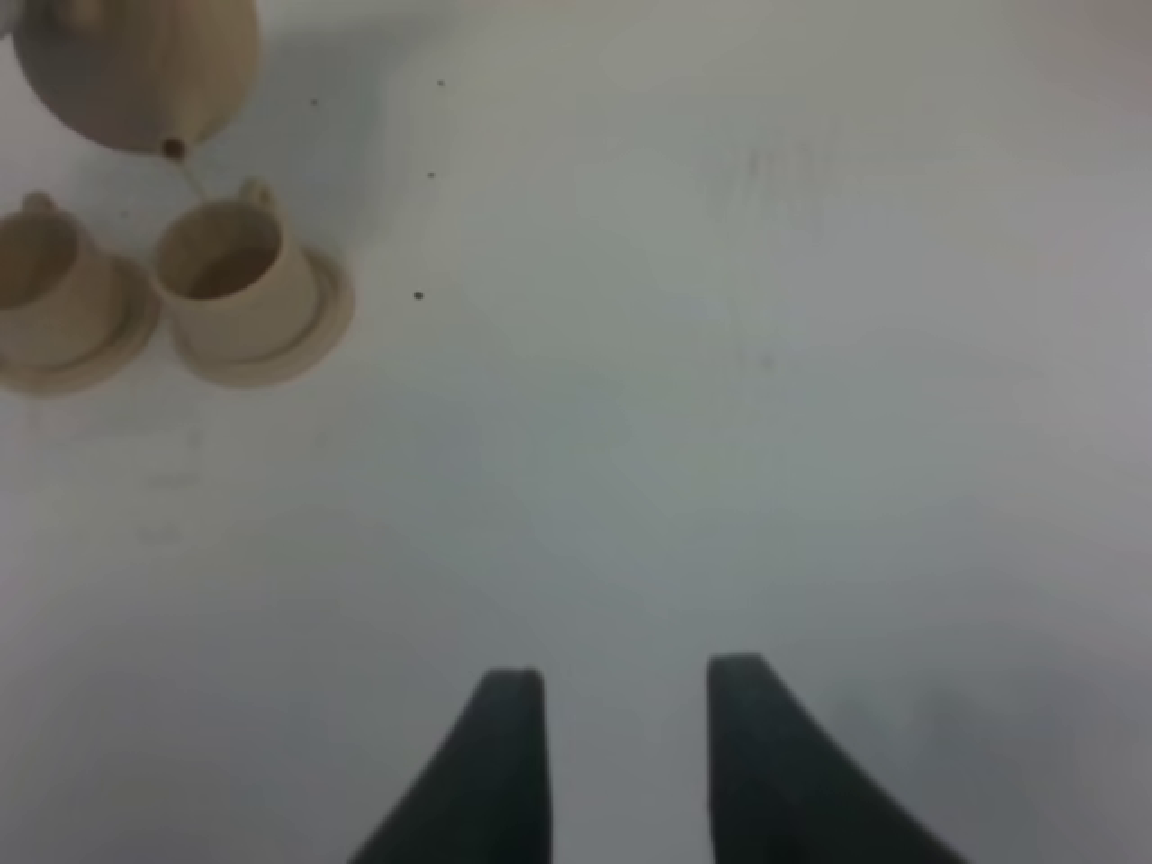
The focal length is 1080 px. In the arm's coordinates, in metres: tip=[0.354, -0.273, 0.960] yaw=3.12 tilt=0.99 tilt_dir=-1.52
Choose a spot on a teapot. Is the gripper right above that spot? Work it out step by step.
Teapot: at (146, 76)
Where the gripper would land: below the image
Gap right in the image ≈ -0.169 m
Gap up in the image ≈ 0.284 m
Image right, in the arm's axes = (cos(yaw), sin(yaw)) = (cos(3.12), sin(3.12)) = (-1.000, 0.022)
Image up, in the arm's axes = (-sin(yaw), cos(yaw)) = (-0.022, -1.000)
Move = gap right × image right + gap up × image up = -0.169 × (-1.000, 0.022) + 0.284 × (-0.022, -1.000) = (0.163, -0.288) m
New position = tip + move = (0.354, -0.273) + (0.163, -0.288) = (0.517, -0.561) m
Distance to move = √(0.163² + (-0.288)²) = 0.331 m
Lined up (within 0.02 m)? 0.331 ≥ 0.02, so no
